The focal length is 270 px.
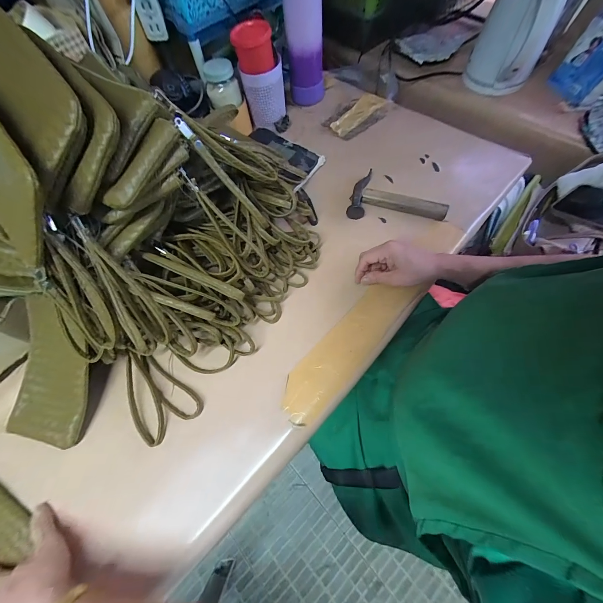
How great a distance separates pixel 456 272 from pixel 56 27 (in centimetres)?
75.3

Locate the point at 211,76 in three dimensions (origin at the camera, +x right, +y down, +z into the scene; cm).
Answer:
(-17.6, -44.1, 53.4)

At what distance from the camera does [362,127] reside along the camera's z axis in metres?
0.64

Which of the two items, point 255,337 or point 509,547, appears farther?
point 255,337

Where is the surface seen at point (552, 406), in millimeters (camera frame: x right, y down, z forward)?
(150, 63, 163)

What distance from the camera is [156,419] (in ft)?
1.28

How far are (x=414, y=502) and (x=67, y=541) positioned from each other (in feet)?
1.36

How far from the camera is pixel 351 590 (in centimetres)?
89.5

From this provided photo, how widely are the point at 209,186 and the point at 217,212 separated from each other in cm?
10.3

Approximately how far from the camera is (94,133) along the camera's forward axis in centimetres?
25.3

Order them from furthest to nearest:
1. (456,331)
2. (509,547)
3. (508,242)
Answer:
(508,242) → (456,331) → (509,547)

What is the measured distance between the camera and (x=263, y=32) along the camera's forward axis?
50.5cm

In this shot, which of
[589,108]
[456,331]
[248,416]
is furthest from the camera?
[589,108]

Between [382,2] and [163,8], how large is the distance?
26.18 inches

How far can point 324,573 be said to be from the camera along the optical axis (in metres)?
0.92

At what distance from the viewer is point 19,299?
407 mm

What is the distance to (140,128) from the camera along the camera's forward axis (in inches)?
11.26

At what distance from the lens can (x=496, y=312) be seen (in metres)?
0.25

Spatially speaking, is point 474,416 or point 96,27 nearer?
point 474,416

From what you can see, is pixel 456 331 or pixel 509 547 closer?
pixel 509 547

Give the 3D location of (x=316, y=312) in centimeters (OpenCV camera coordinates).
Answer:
(2.5, 1.9, 46.3)

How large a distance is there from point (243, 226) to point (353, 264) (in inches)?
7.88

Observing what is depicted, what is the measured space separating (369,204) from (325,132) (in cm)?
24.0
